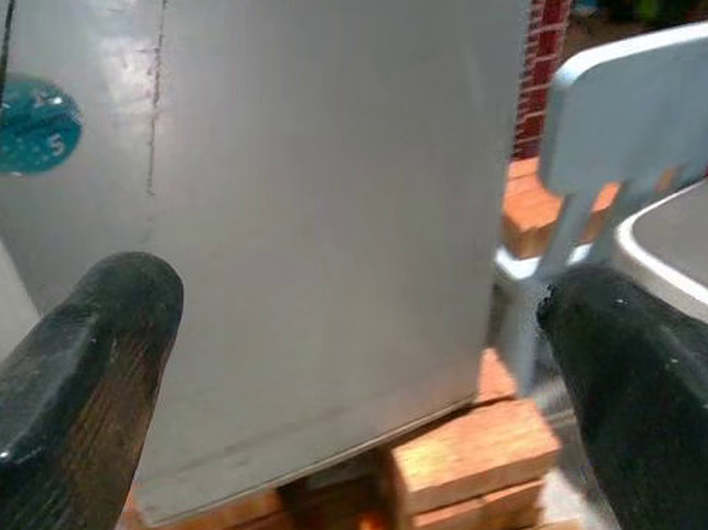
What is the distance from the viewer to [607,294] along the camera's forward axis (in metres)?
0.090

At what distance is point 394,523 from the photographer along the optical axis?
2.650 feet

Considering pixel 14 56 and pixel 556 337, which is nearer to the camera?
pixel 556 337

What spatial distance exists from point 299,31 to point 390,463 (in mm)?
557

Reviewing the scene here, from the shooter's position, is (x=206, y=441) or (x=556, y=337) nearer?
(x=556, y=337)

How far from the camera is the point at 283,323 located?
0.534 metres

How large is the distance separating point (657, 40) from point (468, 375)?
421mm

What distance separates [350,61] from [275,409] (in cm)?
35.9

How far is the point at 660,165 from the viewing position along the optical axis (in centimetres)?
73.7

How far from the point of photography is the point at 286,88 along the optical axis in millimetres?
413

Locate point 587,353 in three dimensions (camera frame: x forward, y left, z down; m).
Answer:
(0.091, -0.036, 0.014)

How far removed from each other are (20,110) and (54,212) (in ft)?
0.248

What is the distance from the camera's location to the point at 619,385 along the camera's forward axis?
8.3cm

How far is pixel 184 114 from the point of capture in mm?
391

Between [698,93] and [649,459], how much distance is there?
0.728 m

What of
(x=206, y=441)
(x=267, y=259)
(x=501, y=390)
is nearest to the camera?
(x=267, y=259)

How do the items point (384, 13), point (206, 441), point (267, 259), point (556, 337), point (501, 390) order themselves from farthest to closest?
point (501, 390) > point (206, 441) > point (267, 259) > point (384, 13) > point (556, 337)

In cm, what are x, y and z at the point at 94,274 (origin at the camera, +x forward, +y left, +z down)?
(8.2, 3.9, 0.2)

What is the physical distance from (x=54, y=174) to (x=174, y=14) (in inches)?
5.30

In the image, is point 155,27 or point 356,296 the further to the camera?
point 356,296

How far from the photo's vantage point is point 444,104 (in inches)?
18.93

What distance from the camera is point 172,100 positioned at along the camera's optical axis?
1.255 feet

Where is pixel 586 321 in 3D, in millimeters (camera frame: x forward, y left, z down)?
(92, -36, 9)
